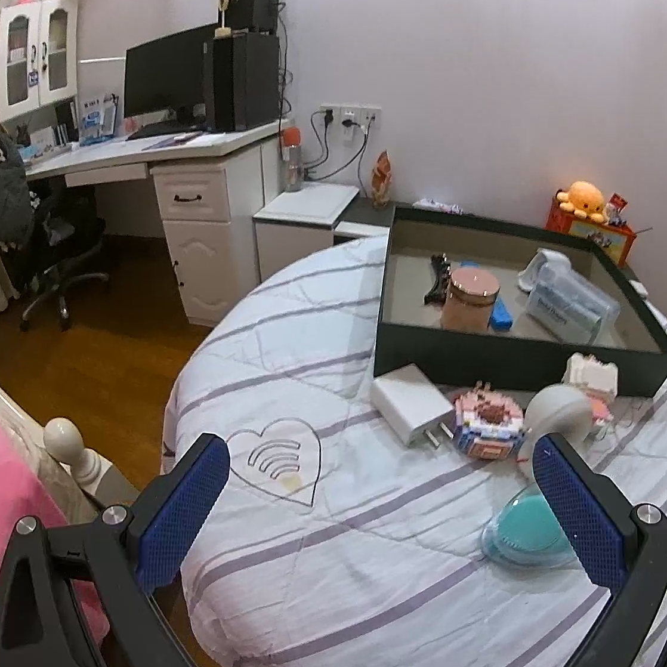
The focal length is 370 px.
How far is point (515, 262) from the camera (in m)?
0.450
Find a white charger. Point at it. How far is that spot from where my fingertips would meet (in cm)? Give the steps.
Where the fingertips would meet: pixel (376, 425), depth ≈ 13.1 cm
White charger: pixel (408, 400), depth ≈ 24.6 cm
Ahead = object depth - fingertip depth = 24.6 - 13.1 = 11.5 cm
Right of the fingertips ≈ 2.1 cm
Down from the fingertips ≈ 1.3 cm
Straight-line distance = sqrt(ahead^2 + right^2 + down^2) = sqrt(11.5^2 + 2.1^2 + 1.3^2) = 11.8 cm
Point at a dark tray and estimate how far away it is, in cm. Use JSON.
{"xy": [506, 355], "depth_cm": 26.1}
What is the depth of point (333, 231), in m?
1.198
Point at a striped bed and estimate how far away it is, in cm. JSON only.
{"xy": [363, 534], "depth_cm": 18.7}
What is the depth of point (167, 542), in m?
0.065
